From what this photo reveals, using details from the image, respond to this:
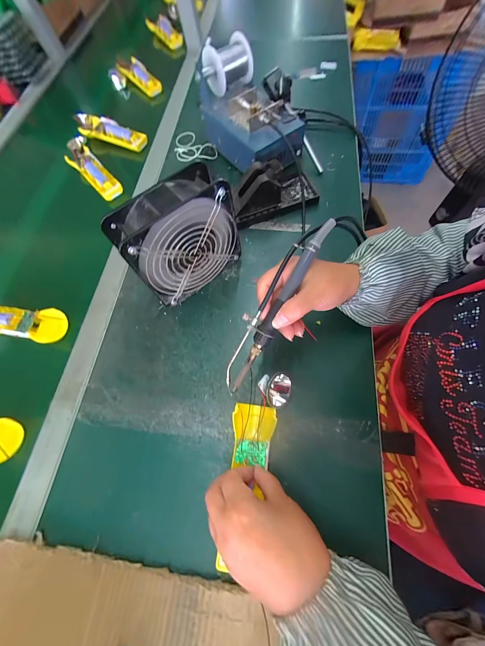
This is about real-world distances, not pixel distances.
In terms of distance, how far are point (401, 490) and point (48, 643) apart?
1.325 feet

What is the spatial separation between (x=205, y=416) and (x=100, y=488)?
0.15 meters

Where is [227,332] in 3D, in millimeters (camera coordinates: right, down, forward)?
(-21, 14, 366)

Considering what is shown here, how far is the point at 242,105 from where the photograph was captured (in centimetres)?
44.3

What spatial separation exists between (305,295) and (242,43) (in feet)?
1.63

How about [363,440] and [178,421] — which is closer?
[363,440]

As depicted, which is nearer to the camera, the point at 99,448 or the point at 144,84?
the point at 99,448

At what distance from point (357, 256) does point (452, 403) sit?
17.5 centimetres

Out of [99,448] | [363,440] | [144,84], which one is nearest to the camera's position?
[363,440]

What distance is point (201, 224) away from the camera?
30.3cm

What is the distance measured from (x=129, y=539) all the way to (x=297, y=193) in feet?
1.82

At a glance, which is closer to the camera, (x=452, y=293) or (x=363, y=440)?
(x=452, y=293)

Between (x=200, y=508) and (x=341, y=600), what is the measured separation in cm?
17.3

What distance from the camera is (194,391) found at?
342 mm

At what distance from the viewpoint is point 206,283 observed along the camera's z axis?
39.6 centimetres

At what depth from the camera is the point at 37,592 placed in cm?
27.0

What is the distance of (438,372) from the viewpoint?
227mm

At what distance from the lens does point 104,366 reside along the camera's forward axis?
0.36m

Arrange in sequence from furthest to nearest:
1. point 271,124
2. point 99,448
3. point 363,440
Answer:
1. point 271,124
2. point 99,448
3. point 363,440

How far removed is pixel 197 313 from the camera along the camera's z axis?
0.39 m

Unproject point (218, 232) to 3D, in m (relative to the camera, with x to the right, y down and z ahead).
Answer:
(-0.032, -0.121, 0.331)

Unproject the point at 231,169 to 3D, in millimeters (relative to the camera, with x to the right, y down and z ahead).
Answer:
(-22, -313, 502)

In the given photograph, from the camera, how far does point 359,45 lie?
924mm
